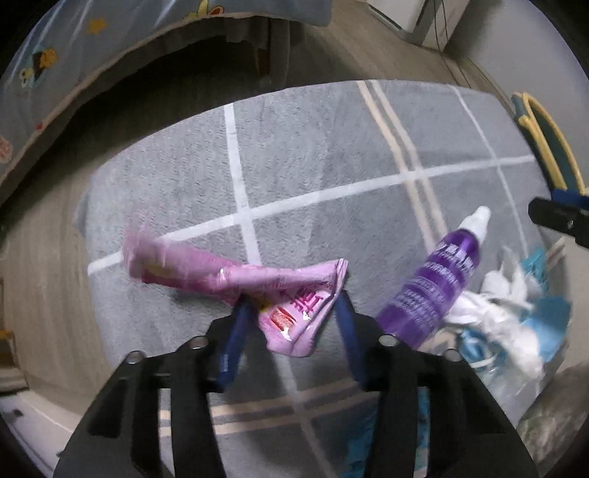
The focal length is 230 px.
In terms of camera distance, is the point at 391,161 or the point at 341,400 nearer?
the point at 341,400

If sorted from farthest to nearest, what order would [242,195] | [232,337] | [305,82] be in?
[305,82] → [242,195] → [232,337]

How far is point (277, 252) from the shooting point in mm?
132

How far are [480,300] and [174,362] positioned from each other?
17.5cm

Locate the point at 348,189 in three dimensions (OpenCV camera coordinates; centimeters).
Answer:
(3.5, -3.4, 14.1)

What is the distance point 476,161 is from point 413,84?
0.100m

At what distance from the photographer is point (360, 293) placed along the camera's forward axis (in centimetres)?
12.9

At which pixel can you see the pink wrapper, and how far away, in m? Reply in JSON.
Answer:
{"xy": [294, 294], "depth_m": 0.117}

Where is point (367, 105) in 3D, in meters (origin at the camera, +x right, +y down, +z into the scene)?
(0.061, -0.114, 0.156)

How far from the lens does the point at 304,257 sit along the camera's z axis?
0.434ft

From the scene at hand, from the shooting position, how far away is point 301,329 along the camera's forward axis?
0.374ft

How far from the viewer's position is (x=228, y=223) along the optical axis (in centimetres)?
13.4

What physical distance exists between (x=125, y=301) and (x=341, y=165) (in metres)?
0.176

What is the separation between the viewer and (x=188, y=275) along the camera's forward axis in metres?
0.097

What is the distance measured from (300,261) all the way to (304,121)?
0.335ft

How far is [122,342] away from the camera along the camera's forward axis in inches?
4.47

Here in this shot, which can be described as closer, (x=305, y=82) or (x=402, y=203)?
(x=402, y=203)

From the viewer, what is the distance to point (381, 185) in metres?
0.143
